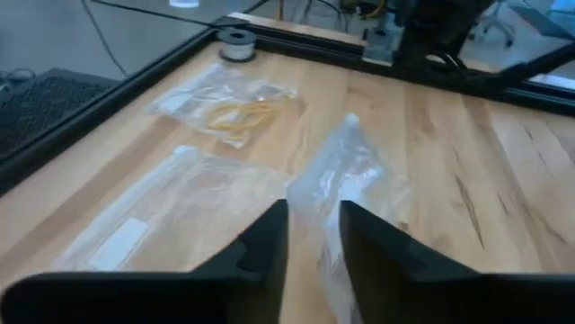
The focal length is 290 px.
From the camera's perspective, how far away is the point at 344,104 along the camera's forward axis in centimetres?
43.3

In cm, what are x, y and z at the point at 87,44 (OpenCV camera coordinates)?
(-155.5, -92.4, 221.3)

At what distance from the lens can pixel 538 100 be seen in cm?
47.8

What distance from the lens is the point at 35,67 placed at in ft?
6.217

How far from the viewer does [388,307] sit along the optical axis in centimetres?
6.6

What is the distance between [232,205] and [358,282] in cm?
20.3

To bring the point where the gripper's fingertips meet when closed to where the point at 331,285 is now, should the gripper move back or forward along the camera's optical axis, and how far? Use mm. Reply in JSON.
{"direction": "forward", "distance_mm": 118}

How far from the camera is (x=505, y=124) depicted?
0.439 m

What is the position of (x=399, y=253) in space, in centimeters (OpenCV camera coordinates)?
(2.5, 2.0, 6.6)

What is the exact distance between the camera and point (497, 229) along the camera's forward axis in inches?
11.33

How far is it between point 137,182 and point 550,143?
541 millimetres

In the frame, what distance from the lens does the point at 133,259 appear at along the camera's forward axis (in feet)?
0.737

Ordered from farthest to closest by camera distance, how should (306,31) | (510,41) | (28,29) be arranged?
(510,41) > (28,29) > (306,31)

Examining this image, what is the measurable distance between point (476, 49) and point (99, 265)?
3461 mm

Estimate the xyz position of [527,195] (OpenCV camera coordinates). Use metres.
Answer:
(0.271, 0.035, 0.328)

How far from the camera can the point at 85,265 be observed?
0.217 m

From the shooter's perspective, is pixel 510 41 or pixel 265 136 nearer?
pixel 265 136

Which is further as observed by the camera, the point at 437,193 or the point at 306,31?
the point at 306,31

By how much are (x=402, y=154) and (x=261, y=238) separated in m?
0.325

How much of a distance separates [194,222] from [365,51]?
0.439 m

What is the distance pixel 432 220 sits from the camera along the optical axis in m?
0.287

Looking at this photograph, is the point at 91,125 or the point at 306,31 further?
the point at 306,31

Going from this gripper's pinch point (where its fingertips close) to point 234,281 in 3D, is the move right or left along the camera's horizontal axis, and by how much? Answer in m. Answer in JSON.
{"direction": "left", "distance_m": 0.017}

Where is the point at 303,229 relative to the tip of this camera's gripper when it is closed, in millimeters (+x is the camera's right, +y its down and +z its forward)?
(2, 39, 154)

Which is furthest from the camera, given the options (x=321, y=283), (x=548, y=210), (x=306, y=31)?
(x=306, y=31)

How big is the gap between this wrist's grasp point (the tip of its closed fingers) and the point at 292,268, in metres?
0.141

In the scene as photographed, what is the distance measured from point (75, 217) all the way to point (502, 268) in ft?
1.228
